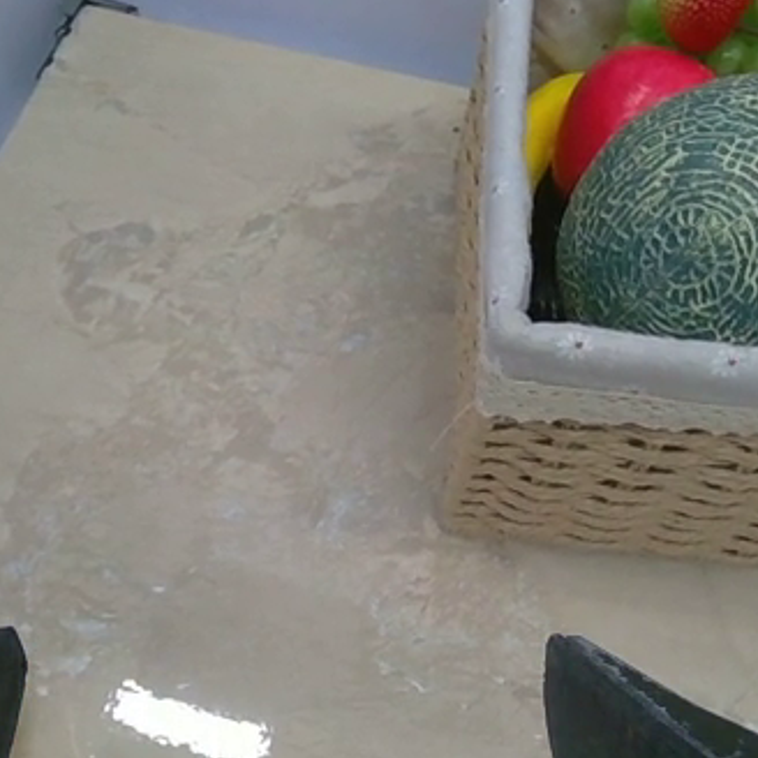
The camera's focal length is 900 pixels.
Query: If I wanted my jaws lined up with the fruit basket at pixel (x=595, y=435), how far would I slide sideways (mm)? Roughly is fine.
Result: right: 110 millimeters
